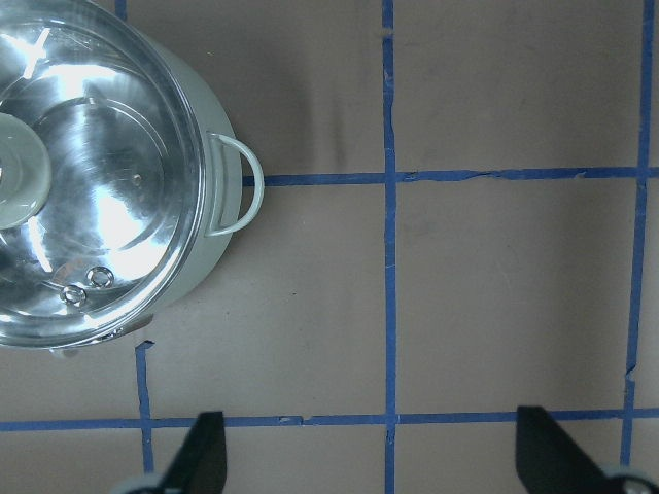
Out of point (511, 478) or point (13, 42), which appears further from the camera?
point (511, 478)

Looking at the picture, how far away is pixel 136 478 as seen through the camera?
0.49 metres

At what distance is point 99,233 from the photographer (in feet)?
1.34

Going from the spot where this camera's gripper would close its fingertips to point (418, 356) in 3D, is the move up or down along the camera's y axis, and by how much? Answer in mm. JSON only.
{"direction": "down", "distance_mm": 50}

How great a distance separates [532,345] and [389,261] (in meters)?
0.16

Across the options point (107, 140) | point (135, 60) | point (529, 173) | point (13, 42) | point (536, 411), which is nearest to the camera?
point (536, 411)

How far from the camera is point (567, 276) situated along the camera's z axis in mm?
460

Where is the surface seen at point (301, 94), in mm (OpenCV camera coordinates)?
(-28, -141, 441)

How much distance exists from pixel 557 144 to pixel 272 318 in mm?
316

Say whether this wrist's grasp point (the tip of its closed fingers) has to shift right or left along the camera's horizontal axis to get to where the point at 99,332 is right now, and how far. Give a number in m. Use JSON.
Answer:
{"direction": "left", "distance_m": 0.171}

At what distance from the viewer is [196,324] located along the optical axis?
468mm

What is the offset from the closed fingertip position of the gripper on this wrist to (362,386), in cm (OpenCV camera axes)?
(1.9, 8.0, 31.4)

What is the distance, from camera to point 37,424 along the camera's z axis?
1.575 feet

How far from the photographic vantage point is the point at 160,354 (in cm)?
47.1

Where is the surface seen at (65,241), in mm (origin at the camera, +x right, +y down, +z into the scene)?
(-223, -5, 401)

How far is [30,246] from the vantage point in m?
0.39

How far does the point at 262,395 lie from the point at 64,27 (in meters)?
0.35

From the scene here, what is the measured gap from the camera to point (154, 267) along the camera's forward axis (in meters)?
0.33

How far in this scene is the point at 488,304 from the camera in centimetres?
46.4

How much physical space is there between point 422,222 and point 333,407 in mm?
202

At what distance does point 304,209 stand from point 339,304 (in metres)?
0.10

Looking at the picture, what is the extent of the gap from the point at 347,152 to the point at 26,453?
1.454 ft

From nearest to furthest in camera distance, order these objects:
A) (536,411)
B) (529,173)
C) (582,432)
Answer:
(536,411) < (529,173) < (582,432)

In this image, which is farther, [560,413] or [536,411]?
[560,413]

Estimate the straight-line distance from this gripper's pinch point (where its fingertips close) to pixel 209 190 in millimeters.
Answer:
218

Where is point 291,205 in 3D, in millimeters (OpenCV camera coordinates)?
(-38, -40, 453)

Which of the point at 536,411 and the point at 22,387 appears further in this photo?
the point at 22,387
